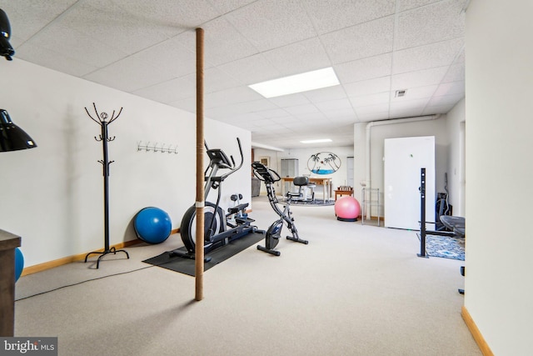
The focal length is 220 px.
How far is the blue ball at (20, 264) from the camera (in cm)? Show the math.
Endpoints: (17, 247), (17, 281)
Actual span ≈ 32.6 cm
Apparent span = 281 − 247 = 34 px
Distance = focal length × actual span / apparent span = 220 × 32.6 / 34 = 210.9 cm
